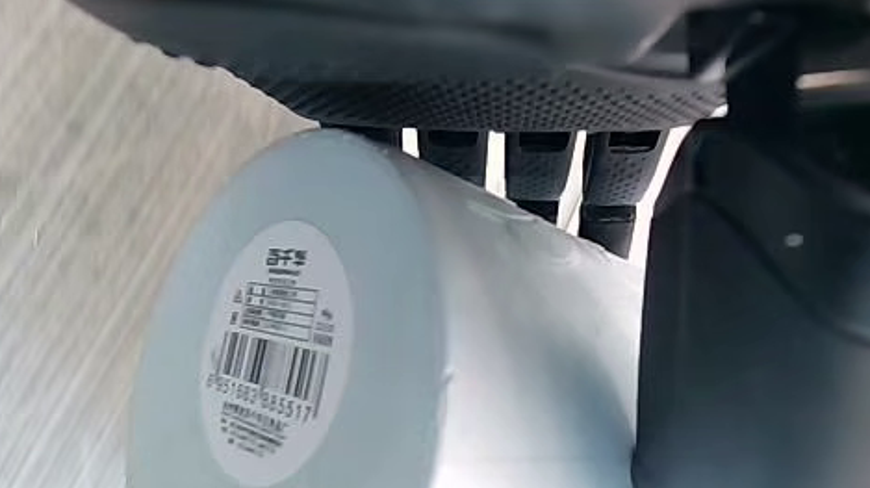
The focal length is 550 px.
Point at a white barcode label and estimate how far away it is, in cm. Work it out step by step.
Pixel: (281, 329)
Edges: (267, 484), (288, 224)
Span in the image = sqrt((288 - 267)^2 + (484 - 224)^2) = 261 px
Physical span ≈ 3.3 cm
Depth = focal length * physical span / span in the image = 550 * 3.3 / 261 = 7.0 cm
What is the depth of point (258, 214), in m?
0.08
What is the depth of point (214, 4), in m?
0.05
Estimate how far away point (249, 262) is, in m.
0.08
